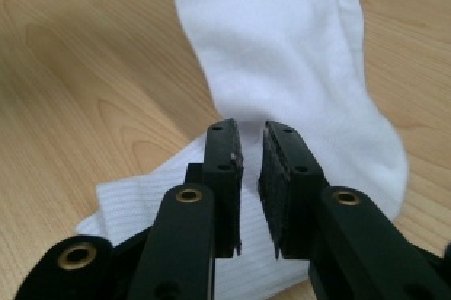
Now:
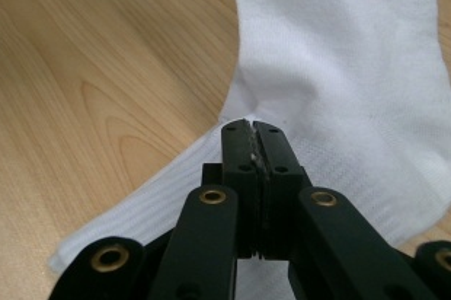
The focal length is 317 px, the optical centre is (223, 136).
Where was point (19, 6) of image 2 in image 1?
[42, 44]
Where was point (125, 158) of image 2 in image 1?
[139, 159]
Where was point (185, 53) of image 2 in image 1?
[187, 69]
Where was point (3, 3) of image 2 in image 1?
[29, 43]
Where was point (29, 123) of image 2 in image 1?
[55, 136]
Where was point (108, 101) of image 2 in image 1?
[121, 113]
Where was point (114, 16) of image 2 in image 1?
[123, 44]
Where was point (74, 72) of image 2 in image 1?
[91, 92]
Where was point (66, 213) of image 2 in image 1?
[89, 208]
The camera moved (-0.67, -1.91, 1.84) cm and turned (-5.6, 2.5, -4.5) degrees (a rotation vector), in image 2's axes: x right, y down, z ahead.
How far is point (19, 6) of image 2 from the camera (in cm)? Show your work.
Match in image 1: (42, 44)
Lens distortion: small
With the camera's turn undone = (42, 44) rotated by (5.6, -2.5, 4.5) degrees = (26, -9)
Parallax in y = -9 − 6 = -15 px
Pixels from centre = -9 − 136 = -145 px
Depth = (focal length × move down − pixels from centre × move ahead) ÷ parallax = (317 × (-1.91) − (-145) × 1.84) ÷ (-15) = (-605.47 − (-266.8)) ÷ (-15) = -338.67 ÷ (-15) = 22.6 cm
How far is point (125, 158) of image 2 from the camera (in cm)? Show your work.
Match in image 1: (139, 159)
Lens distortion: small
With the camera's turn undone = (139, 159) rotated by (5.6, -2.5, 4.5) degrees = (124, 121)
Parallax in y = 121 − 158 = -37 px
Pixels from centre = 121 − 136 = -15 px
Depth = (focal length × move down − pixels from centre × move ahead) ÷ parallax = (317 × (-1.91) − (-15) × 1.84) ÷ (-37) = (-605.47 − (-27.6)) ÷ (-37) = -577.87 ÷ (-37) = 15.6 cm
